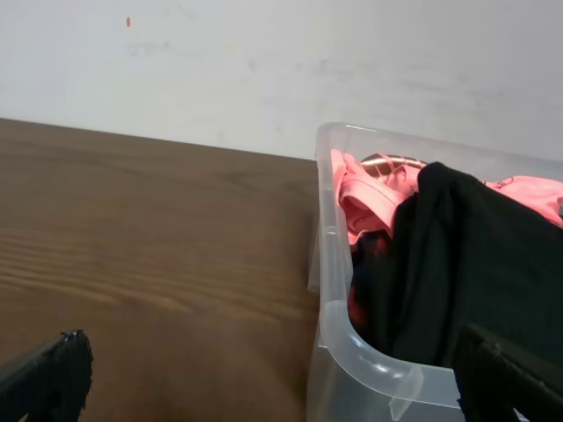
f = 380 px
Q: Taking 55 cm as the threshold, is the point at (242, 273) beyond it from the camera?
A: No.
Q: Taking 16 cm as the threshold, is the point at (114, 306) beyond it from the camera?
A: Yes.
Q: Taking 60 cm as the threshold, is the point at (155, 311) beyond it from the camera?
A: No.
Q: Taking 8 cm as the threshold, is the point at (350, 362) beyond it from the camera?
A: Yes.
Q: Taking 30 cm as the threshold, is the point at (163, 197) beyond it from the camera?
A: Yes.
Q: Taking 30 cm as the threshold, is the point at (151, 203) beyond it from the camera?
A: Yes.
